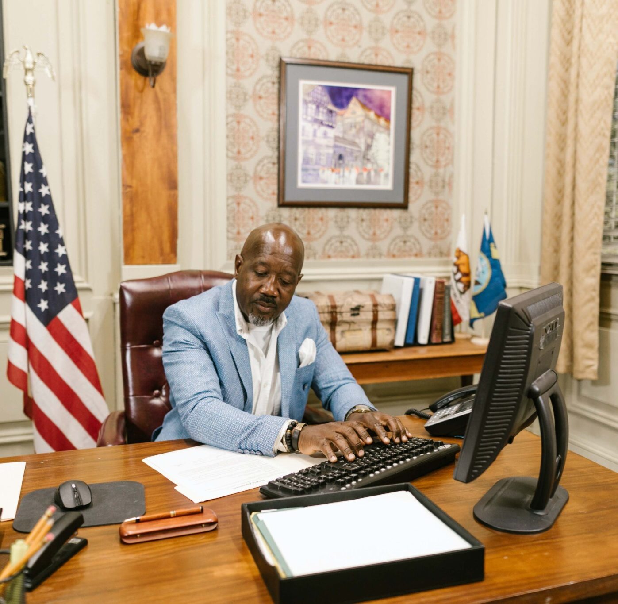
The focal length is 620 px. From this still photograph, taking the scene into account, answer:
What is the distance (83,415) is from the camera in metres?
2.68

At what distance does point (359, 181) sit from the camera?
3332 millimetres

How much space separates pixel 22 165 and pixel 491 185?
2360mm

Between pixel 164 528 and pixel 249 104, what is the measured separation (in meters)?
2.44

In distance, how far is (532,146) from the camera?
334 cm

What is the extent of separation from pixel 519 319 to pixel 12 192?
8.20 ft

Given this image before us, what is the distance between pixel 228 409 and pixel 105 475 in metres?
0.34

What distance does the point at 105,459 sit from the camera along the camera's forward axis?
1.46 meters

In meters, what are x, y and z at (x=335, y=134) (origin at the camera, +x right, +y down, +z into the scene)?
(0.14, -0.87, 3.25)

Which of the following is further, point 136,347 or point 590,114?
point 590,114

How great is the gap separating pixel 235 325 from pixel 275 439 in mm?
458

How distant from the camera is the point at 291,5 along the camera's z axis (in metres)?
3.12

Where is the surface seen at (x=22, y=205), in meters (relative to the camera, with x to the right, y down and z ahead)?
(-1.19, -0.40, 2.61)

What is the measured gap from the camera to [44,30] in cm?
275

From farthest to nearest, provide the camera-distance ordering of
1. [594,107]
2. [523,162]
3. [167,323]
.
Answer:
[523,162] → [594,107] → [167,323]

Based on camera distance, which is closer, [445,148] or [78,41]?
[78,41]

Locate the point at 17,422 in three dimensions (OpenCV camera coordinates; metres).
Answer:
(-1.36, 0.56, 2.92)

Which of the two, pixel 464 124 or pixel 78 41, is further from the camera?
pixel 464 124

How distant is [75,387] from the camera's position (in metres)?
2.66

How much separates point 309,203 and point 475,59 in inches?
48.4

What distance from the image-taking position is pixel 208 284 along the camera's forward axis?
226 cm

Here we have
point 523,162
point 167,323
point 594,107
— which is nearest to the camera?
point 167,323

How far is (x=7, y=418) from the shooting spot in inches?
113
